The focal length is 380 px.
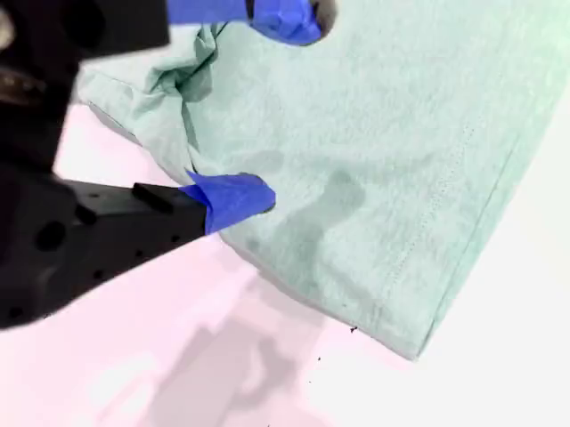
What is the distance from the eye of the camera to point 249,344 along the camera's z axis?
6.07 inches

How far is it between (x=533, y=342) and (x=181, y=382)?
0.13 metres

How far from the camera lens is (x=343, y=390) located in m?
0.14

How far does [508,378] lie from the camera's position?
0.389ft

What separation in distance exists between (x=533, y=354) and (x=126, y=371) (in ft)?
0.52

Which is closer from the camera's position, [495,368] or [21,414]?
[495,368]

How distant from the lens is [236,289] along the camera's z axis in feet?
0.54

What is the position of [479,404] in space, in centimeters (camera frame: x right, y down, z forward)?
(5.3, 6.6, 11.9)

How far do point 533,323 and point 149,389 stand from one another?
5.88 inches

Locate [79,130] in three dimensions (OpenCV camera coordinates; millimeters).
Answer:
(-142, -52, 246)

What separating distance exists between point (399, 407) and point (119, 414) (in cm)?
11.8

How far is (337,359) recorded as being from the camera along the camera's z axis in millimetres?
139

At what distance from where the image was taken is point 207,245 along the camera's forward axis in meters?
0.18

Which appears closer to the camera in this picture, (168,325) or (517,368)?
(517,368)

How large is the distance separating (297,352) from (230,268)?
0.05m

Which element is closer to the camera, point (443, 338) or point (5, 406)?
point (443, 338)

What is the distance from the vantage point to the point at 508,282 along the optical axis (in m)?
0.13

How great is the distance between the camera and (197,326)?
6.53 inches

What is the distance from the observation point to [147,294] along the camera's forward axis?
182mm

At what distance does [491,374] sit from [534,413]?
0.01m

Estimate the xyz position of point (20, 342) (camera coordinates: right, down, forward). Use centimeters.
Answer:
(-14.5, 7.7, 20.1)
